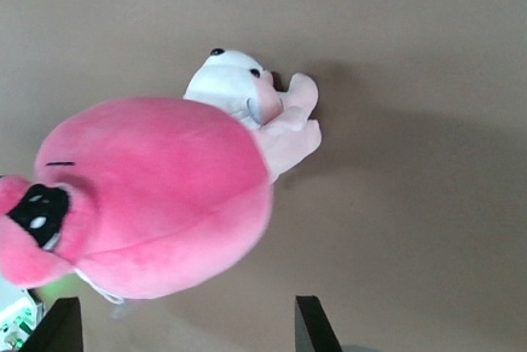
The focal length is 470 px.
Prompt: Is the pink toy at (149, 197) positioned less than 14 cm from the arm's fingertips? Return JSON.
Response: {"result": true}

